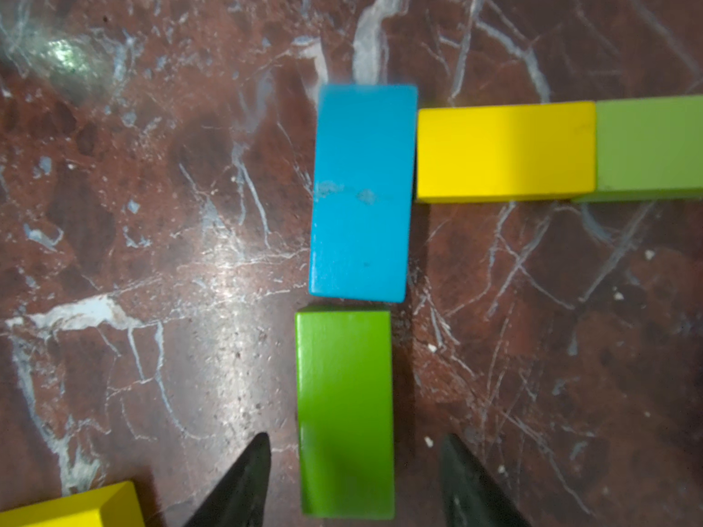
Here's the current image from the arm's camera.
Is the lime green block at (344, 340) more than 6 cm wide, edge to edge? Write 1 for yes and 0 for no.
0
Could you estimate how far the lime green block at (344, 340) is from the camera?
The estimated depth of the lime green block at (344, 340) from the camera is 9.4 cm.
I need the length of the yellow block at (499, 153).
Lengthwise, the yellow block at (499, 153) comes in at around 5.0 cm.
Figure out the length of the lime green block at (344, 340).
Tip to tip, the lime green block at (344, 340) measures about 6.1 cm.
